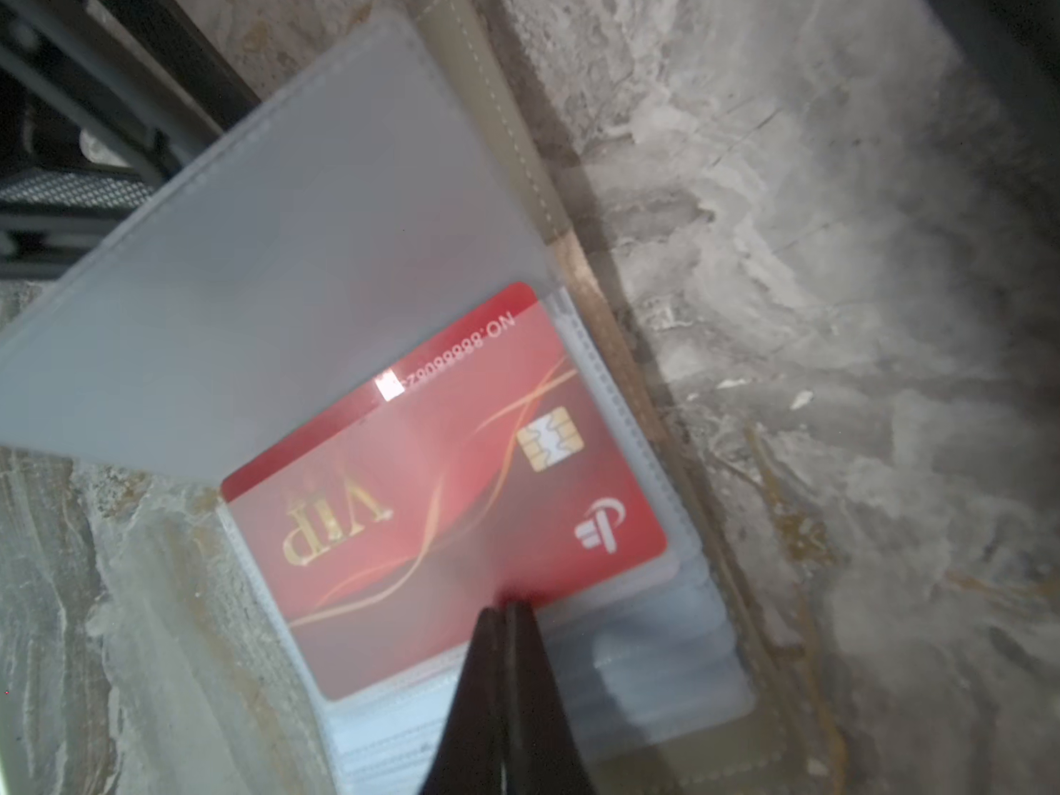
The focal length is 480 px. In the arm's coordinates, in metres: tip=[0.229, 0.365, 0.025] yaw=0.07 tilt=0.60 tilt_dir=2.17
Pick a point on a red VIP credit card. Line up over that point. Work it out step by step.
Red VIP credit card: pixel (453, 496)
Going straight down, the gripper lands at: (512, 605)
Error right in the image ≈ -0.008 m
Error up in the image ≈ 0.026 m
Image right, in the arm's axes = (cos(yaw), sin(yaw)) = (cos(0.07), sin(0.07)) = (0.998, 0.070)
Image up, in the arm's axes = (-sin(yaw), cos(yaw)) = (-0.070, 0.998)
Move = error right × image right + error up × image up = -0.008 × (0.998, 0.070) + 0.026 × (-0.070, 0.998) = (-0.010, 0.025) m
Goal = tip + move = (0.229, 0.365) + (-0.010, 0.025) = (0.219, 0.390) m
Length of the move = √((-0.010)² + 0.025²) = 0.027 m
Lined up before the move (within 0.02 m)? 0.027 ≥ 0.02, so no
